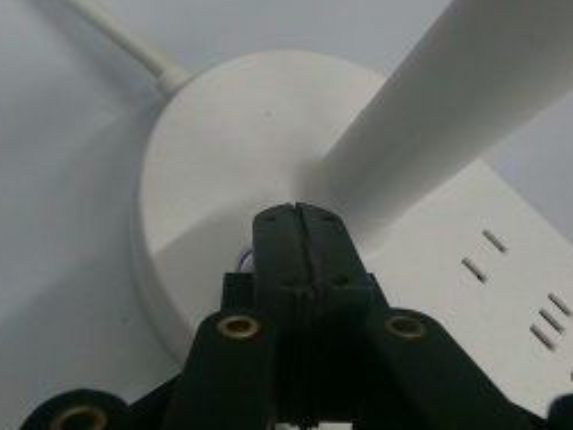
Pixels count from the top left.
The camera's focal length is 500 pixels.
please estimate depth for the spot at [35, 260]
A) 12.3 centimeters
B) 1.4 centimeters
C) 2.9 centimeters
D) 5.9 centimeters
A) 12.3 centimeters
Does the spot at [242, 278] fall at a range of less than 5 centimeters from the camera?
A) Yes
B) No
B) No
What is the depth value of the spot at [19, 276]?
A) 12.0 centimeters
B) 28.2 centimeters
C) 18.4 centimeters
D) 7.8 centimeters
A) 12.0 centimeters
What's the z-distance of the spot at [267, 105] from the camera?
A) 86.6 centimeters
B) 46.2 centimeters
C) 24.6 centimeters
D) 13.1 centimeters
D) 13.1 centimeters
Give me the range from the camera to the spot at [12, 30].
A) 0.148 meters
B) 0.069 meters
A) 0.148 meters
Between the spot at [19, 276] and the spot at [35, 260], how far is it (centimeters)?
0.6 centimeters
